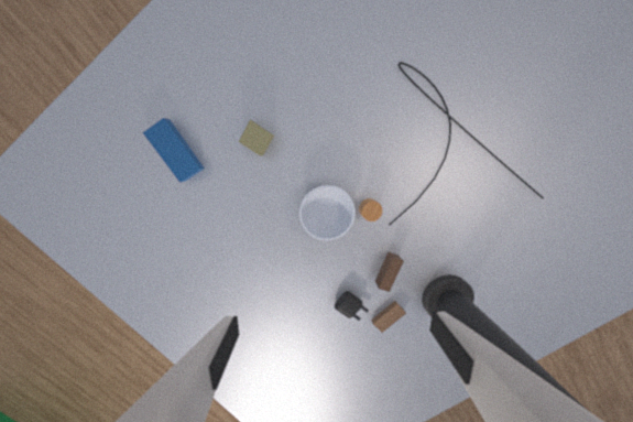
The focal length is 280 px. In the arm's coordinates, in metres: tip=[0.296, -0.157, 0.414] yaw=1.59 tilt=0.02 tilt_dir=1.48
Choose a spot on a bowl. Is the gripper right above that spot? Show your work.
Bowl: pixel (327, 213)
Spot straight below the gripper: (315, 210)
Offset right in the image ≈ 0.020 m
Offset up in the image ≈ -0.004 m
Image right, in the arm's axes = (cos(yaw), sin(yaw)) = (cos(1.59), sin(1.59)) = (-0.019, 1.000)
Image up, in the arm's axes = (-sin(yaw), cos(yaw)) = (-1.000, -0.019)
Move = offset right × image right + offset up × image up = 0.020 × (-0.019, 1.000) + (-0.004) × (-1.000, -0.019) = (0.004, 0.020) m
New position = tip + move = (0.296, -0.157) + (0.004, 0.020) = (0.300, -0.137) m
Distance to move = √(0.004² + 0.020²) = 0.02040 m
Lined up (within 0.02 m)? 0.02040 ≥ 0.02, so no
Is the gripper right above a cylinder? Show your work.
Cylinder: pixel (370, 209)
Spot straight below the gripper: (315, 210)
Offset right in the image ≈ 0.084 m
Offset up in the image ≈ 0.004 m
Image right, in the arm's axes = (cos(yaw), sin(yaw)) = (cos(1.59), sin(1.59)) = (-0.019, 1.000)
Image up, in the arm's axes = (-sin(yaw), cos(yaw)) = (-1.000, -0.019)
Move = offset right × image right + offset up × image up = 0.084 × (-0.019, 1.000) + 0.004 × (-1.000, -0.019) = (-0.006, 0.084) m
New position = tip + move = (0.296, -0.157) + (-0.006, 0.084) = (0.290, -0.073) m
Distance to move = √((-0.006)² + 0.084²) = 0.084 m
Lined up (within 0.02 m)? 0.084 ≥ 0.02, so no
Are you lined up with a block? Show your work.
Block: pixel (255, 138)
Spot straight below the gripper: (315, 210)
Offset right in the image ≈ -0.083 m
Offset up in the image ≈ 0.110 m
Image right, in the arm's axes = (cos(yaw), sin(yaw)) = (cos(1.59), sin(1.59)) = (-0.019, 1.000)
Image up, in the arm's axes = (-sin(yaw), cos(yaw)) = (-1.000, -0.019)
Move = offset right × image right + offset up × image up = -0.083 × (-0.019, 1.000) + 0.110 × (-1.000, -0.019) = (-0.108, -0.085) m
New position = tip + move = (0.296, -0.157) + (-0.108, -0.085) = (0.188, -0.242) m
Distance to move = √((-0.108)² + (-0.085)²) = 0.137 m
Lined up (within 0.02 m)? 0.137 ≥ 0.02, so no
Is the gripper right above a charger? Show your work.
Charger: pixel (349, 305)
Spot straight below the gripper: (315, 210)
Offset right in the image ≈ 0.057 m
Offset up in the image ≈ -0.167 m
Image right, in the arm's axes = (cos(yaw), sin(yaw)) = (cos(1.59), sin(1.59)) = (-0.019, 1.000)
Image up, in the arm's axes = (-sin(yaw), cos(yaw)) = (-1.000, -0.019)
Move = offset right × image right + offset up × image up = 0.057 × (-0.019, 1.000) + (-0.167) × (-1.000, -0.019) = (0.166, 0.060) m
New position = tip + move = (0.296, -0.157) + (0.166, 0.060) = (0.462, -0.097) m
Distance to move = √(0.166² + 0.060²) = 0.177 m
Lined up (within 0.02 m)? 0.177 ≥ 0.02, so no
